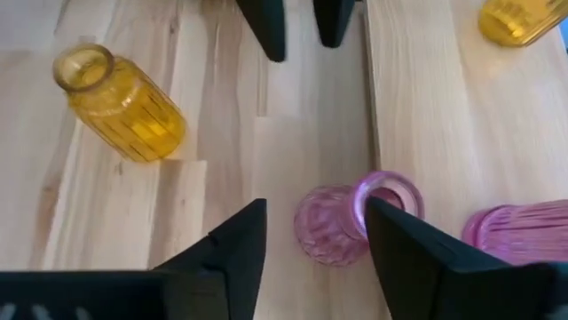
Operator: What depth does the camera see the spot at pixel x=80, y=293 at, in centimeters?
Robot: Approximately 4 centimeters
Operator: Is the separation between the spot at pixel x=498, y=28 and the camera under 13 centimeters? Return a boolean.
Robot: False
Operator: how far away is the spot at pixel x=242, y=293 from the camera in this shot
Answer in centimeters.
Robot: Approximately 7 centimeters
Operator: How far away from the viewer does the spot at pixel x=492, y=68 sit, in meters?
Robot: Approximately 0.27 meters
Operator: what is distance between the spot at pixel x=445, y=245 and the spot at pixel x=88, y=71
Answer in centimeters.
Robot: Approximately 21 centimeters
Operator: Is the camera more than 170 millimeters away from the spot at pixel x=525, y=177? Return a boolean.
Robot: True
